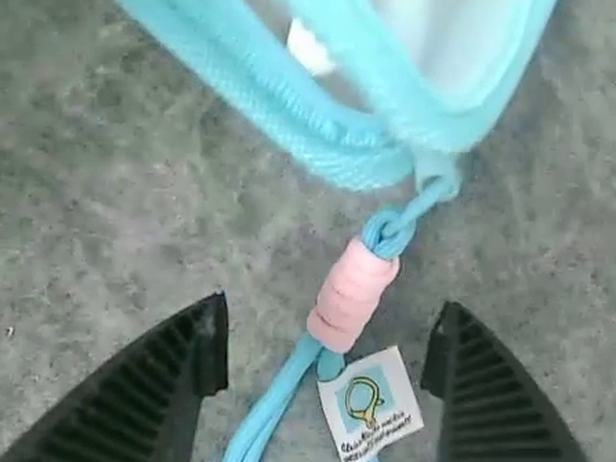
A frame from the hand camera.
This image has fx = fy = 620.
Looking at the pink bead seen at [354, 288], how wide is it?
About 15 mm across.
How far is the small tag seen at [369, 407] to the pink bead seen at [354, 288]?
~52 mm
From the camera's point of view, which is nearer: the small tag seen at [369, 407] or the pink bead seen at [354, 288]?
The pink bead sits closer.
